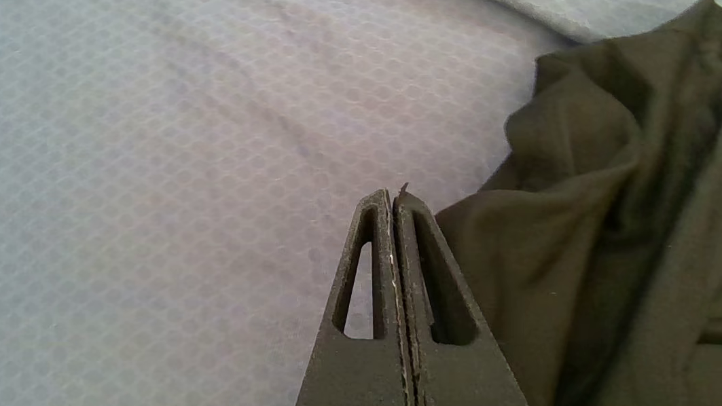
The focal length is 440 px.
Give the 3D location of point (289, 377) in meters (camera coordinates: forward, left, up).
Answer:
(0.162, 0.027, -0.066)

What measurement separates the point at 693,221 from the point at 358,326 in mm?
122

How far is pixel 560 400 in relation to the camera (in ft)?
0.459

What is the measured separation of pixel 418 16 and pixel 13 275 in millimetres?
215

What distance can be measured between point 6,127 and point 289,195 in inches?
5.73

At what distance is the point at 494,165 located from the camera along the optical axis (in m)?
0.182

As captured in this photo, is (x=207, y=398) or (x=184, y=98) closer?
(x=207, y=398)

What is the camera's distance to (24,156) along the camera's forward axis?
0.202 m

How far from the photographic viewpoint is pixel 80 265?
7.15 inches

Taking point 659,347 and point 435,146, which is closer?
point 659,347

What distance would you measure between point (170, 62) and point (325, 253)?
126 mm

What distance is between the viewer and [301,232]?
180mm

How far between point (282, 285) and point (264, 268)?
0.010m

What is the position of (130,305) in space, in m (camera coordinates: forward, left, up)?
(0.174, 0.094, -0.042)

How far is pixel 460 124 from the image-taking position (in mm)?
190

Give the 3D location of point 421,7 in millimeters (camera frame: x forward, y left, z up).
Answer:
(216, -29, 94)

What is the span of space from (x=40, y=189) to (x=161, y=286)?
0.078 metres

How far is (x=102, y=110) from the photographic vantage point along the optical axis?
0.208 metres

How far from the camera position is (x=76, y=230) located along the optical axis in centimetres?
18.7

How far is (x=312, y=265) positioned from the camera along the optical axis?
0.576 ft
